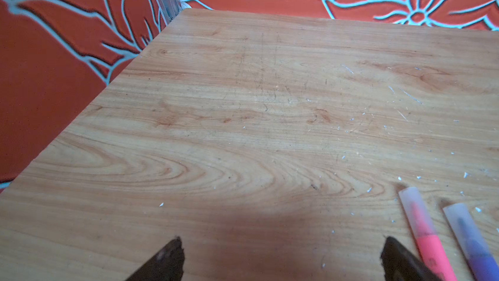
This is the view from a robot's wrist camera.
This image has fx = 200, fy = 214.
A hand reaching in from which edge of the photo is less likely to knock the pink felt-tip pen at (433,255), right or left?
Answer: left
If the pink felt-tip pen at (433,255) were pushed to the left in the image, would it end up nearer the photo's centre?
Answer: yes
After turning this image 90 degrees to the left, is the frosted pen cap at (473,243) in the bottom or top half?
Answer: top
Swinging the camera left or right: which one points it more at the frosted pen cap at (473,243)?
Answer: right
